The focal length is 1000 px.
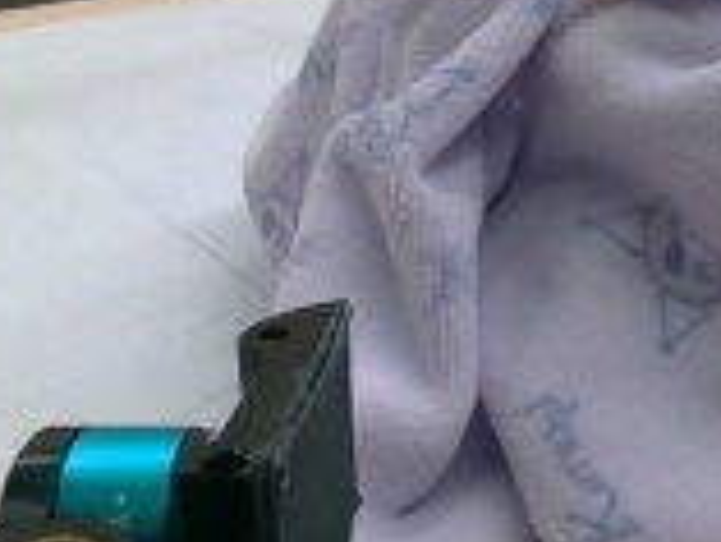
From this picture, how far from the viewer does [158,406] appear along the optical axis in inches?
8.88

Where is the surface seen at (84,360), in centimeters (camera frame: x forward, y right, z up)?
(23.8, -6.3, -2.1)

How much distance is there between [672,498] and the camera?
138mm

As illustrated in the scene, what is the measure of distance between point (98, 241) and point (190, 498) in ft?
0.730

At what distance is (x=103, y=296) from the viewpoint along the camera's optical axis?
261mm

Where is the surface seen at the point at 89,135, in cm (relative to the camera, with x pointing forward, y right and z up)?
(33.8, -8.7, 4.3)

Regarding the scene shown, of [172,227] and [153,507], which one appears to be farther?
[172,227]

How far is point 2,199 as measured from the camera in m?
0.297

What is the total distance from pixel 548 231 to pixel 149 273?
0.448 feet

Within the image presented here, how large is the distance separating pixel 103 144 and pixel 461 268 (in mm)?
209

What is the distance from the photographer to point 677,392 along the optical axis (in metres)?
0.149

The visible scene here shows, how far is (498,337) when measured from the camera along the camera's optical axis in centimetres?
16.4

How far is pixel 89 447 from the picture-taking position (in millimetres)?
80

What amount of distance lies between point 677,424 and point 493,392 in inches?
1.21

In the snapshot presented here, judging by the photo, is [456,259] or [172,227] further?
[172,227]

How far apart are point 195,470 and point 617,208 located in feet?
0.348

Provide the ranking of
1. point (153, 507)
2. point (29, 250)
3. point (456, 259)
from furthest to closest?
point (29, 250)
point (456, 259)
point (153, 507)

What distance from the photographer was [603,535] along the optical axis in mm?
141

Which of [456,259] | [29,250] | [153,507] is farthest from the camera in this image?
[29,250]

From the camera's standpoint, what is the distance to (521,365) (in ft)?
0.527

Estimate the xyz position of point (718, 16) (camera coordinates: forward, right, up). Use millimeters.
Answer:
(153, 56, 40)

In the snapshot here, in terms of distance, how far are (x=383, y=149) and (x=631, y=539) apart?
68 mm

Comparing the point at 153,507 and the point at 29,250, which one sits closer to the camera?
the point at 153,507
